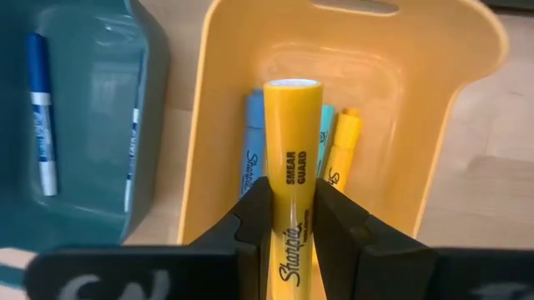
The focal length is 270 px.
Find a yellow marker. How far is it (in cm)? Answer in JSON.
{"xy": [349, 121], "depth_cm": 19.3}
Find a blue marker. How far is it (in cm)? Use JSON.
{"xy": [37, 59], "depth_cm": 21.8}
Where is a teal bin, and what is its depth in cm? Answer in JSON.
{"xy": [108, 49], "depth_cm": 21.9}
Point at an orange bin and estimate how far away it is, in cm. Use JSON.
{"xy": [394, 53], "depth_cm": 18.4}
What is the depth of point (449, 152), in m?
0.203
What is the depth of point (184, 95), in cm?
22.1
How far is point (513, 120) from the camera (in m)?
0.189
